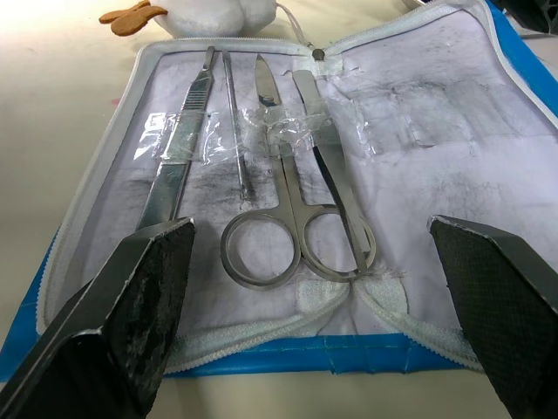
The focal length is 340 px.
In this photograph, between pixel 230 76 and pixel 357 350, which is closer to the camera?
pixel 357 350

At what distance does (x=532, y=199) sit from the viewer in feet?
0.344

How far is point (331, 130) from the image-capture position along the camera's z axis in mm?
127

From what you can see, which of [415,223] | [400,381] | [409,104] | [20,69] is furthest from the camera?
[20,69]

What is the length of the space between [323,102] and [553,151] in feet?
0.268

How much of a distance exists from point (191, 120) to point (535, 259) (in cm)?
11.6

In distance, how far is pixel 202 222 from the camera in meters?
0.105

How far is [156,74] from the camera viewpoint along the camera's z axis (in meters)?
0.153

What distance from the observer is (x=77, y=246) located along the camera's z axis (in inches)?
3.68

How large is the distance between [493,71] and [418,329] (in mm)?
119

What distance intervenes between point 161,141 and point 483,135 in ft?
0.383

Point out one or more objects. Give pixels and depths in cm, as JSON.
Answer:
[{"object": "scalpel handle", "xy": [173, 167], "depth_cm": 11.8}]

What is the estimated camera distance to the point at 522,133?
119mm

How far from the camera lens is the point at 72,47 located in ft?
0.620

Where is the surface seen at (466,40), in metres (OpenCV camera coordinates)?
(0.085, -0.075, 0.152)

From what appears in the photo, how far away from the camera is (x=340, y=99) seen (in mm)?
141

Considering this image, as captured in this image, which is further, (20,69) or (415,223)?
(20,69)

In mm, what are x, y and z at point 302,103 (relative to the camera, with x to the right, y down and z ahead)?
(10, -42, 138)
